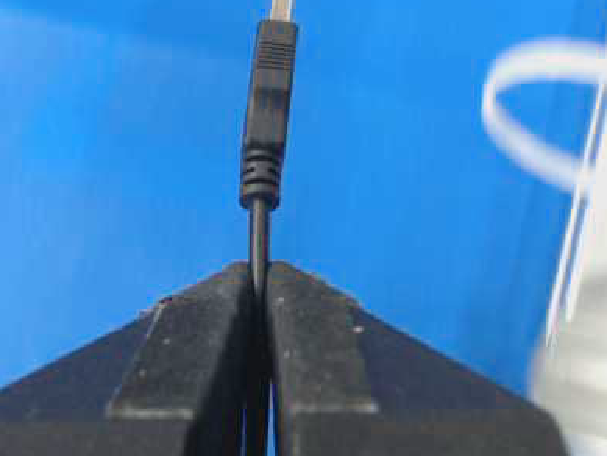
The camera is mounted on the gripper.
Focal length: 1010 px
| camera range to point (78, 267) | 254 millimetres |
| point (403, 363) compared to point (319, 258), nearer | point (403, 363) |
| viewer distance to point (475, 86) | 275 millimetres |
| point (30, 405) vs point (486, 122) farther | point (486, 122) |
| estimated depth of point (69, 434) | 77 millimetres |
| point (475, 86) distance from point (403, 363) | 187 millimetres |
